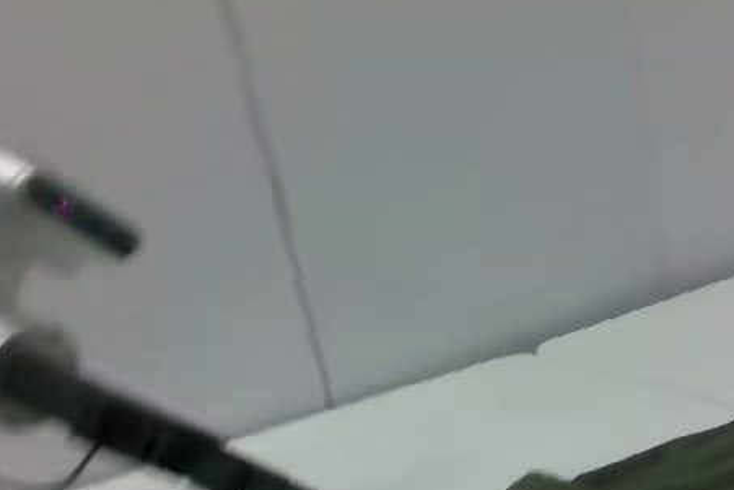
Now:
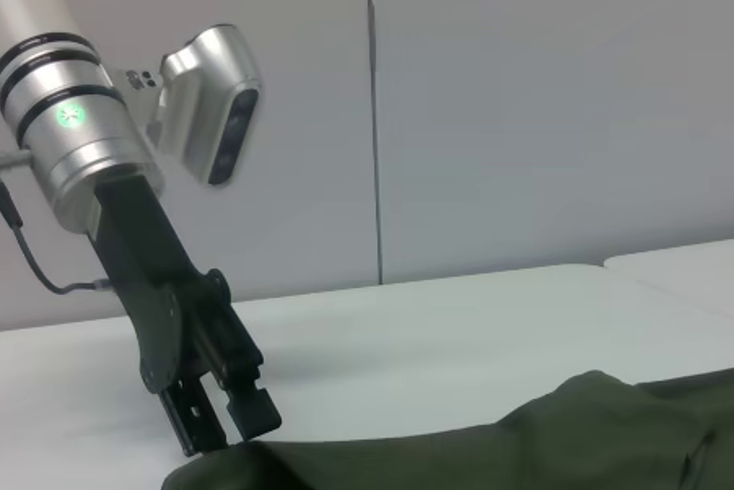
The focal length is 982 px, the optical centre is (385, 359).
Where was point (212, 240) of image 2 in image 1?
[163, 399]
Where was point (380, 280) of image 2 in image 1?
[327, 403]
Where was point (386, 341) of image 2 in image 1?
[342, 469]
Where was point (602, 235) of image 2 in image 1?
[532, 324]
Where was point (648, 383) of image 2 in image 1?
[586, 474]
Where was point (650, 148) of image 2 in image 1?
[559, 239]
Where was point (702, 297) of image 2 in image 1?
[630, 372]
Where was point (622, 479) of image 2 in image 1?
out of view
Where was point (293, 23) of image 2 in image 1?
[207, 189]
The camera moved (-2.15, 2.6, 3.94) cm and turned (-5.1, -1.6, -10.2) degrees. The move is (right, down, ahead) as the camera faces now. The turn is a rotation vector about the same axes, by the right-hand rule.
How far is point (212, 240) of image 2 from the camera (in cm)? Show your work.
Match in image 1: (163, 399)
Lens distortion: small
With the camera's turn undone = (163, 399) rotated by (5.1, 1.6, 10.2) degrees = (195, 275)
Shift in y = 275 − 240 = 35 px
Pixels from centre = 275 − 359 = -84 px
Depth = (focal length × move down − pixels from centre × move ahead) ÷ shift = (982 × 2.6 − (-84) × 3.94) ÷ 35 = (2553.2 − (-330.96)) ÷ 35 = 2884.16 ÷ 35 = 82.4 cm
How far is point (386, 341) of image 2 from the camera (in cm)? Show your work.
Match in image 1: (342, 469)
Lens distortion: small
With the camera's turn undone = (342, 469) rotated by (5.1, 1.6, 10.2) degrees = (359, 375)
Shift in y = 375 − 341 = 34 px
Pixels from centre = 375 − 359 = 16 px
Depth = (focal length × move down − pixels from centre × move ahead) ÷ shift = (982 × 2.6 − 16 × 3.94) ÷ 34 = (2553.2 − 63.04) ÷ 34 = 2490.16 ÷ 34 = 73.2 cm
